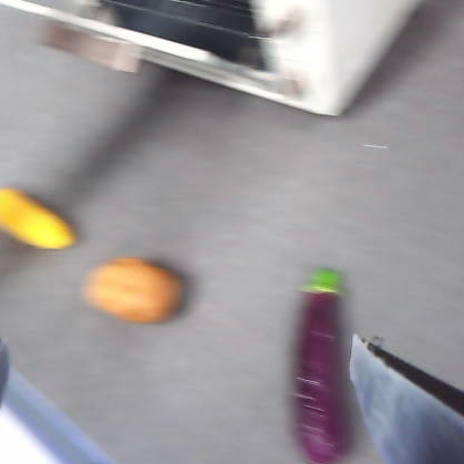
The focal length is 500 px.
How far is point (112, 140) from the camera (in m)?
0.64
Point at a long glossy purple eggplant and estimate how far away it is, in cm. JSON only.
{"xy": [319, 416], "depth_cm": 39.6}
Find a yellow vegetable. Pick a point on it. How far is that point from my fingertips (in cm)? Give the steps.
Where the fingertips would meet: pixel (186, 351), depth ≈ 13.4 cm
Yellow vegetable: pixel (9, 209), depth ≈ 59.9 cm
Forward = object depth − fingertip depth = 59.9 − 13.4 = 46.5 cm
Right of the fingertips ≈ -21.3 cm
Down from the fingertips ≈ -8.1 cm
Straight-line distance = √(forward² + right² + down²) = √(46.5² + (-21.3)² + (-8.1)²) = 51.8 cm
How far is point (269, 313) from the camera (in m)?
0.48
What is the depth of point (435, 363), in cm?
41.7
